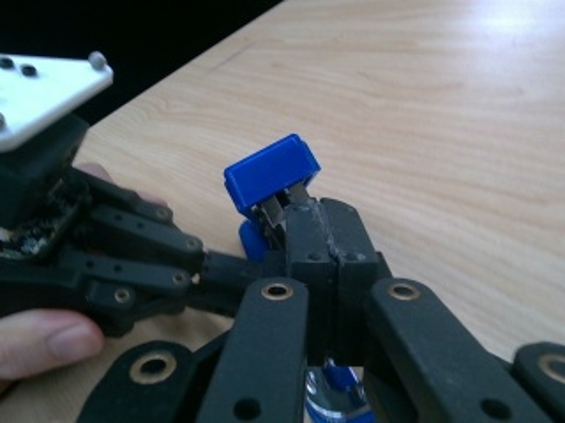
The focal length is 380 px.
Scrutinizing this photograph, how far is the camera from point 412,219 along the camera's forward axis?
0.21 metres

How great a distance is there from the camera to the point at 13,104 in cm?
12.3

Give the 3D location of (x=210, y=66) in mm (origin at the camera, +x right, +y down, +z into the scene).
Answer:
(-94, -191, 502)

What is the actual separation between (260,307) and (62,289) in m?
0.12

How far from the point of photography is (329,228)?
0.313ft

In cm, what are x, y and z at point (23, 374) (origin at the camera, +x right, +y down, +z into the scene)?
(-10.8, 6.8, 16.0)

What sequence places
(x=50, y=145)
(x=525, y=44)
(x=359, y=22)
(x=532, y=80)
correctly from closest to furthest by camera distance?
(x=50, y=145)
(x=532, y=80)
(x=525, y=44)
(x=359, y=22)

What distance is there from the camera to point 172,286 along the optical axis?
17.4cm

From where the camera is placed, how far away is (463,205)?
0.20 metres

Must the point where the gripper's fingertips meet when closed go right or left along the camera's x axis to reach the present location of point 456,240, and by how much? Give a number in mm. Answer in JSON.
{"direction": "right", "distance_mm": 77}

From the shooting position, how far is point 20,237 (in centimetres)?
15.5

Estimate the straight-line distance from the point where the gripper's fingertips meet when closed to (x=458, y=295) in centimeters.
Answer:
9.4

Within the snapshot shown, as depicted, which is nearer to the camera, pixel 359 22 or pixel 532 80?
pixel 532 80

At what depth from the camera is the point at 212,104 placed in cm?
40.7

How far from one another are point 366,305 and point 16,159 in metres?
0.12

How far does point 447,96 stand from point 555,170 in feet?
0.34

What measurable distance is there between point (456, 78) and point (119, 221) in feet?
0.85

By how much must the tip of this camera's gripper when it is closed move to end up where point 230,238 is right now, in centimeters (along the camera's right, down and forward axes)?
(-4.3, 0.9, 13.3)

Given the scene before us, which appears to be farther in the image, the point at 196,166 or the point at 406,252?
the point at 196,166

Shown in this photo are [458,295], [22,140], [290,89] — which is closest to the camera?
[22,140]

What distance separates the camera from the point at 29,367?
157mm

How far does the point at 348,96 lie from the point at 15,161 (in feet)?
0.85

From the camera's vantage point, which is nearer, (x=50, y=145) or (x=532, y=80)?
(x=50, y=145)

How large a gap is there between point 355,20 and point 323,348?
45.3 cm

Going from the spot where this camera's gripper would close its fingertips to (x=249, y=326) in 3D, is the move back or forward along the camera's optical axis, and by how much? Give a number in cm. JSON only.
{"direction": "back", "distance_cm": 4.8}

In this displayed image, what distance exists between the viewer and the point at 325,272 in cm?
8.3

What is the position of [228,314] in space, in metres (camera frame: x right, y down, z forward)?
(-0.027, 0.053, 0.195)
